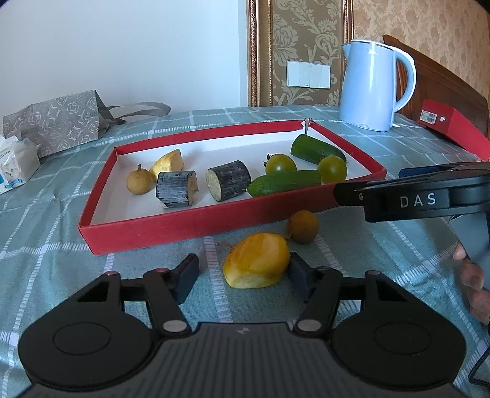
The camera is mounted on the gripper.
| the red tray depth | 176 mm. |
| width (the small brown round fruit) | 27 mm. |
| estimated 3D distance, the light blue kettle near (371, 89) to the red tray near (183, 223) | 542 mm. |
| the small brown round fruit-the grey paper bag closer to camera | The small brown round fruit. |
